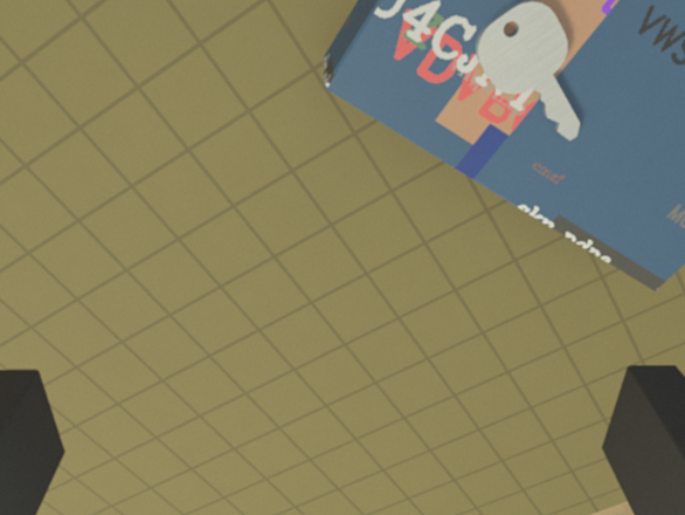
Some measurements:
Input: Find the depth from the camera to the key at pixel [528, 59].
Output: 165 millimeters.
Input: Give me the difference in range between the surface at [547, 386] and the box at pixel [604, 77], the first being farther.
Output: 109 millimeters.
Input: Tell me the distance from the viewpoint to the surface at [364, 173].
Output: 223 millimeters.
